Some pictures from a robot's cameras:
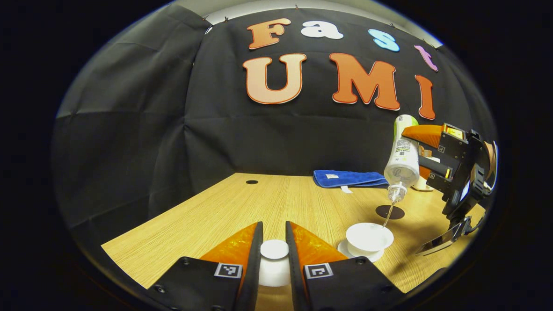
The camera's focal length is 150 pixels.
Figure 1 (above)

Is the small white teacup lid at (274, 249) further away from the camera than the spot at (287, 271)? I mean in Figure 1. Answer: yes
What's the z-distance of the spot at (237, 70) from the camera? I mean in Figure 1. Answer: 66.8 centimetres
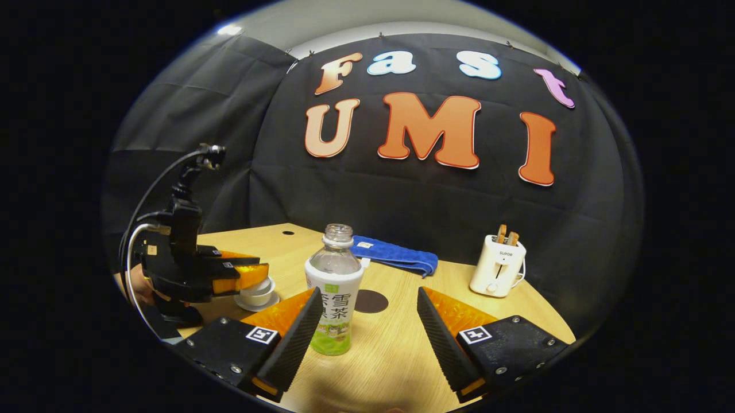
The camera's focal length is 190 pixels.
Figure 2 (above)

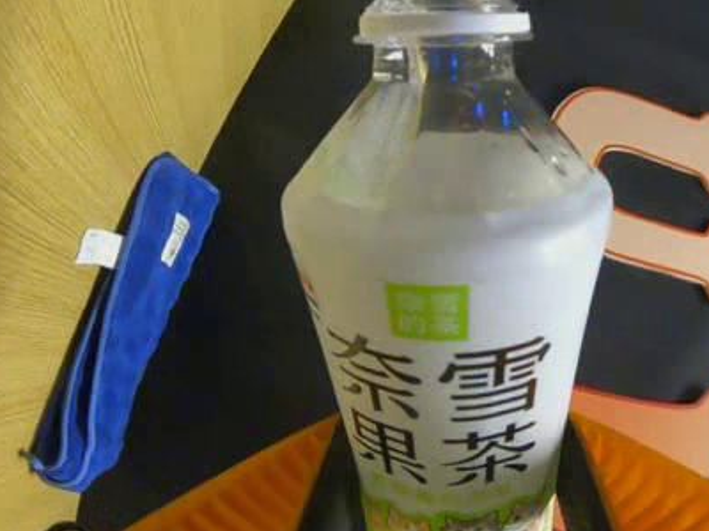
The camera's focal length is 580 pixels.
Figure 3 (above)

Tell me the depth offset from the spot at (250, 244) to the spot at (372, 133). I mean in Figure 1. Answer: 52.2 centimetres
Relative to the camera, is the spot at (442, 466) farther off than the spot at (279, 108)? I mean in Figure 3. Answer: no
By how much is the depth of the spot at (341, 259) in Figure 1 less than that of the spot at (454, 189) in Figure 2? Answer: 48.5 centimetres
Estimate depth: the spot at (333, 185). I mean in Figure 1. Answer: 59.1 centimetres
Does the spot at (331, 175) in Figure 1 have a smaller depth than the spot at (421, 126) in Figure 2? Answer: no
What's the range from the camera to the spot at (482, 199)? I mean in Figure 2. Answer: 51.8 centimetres
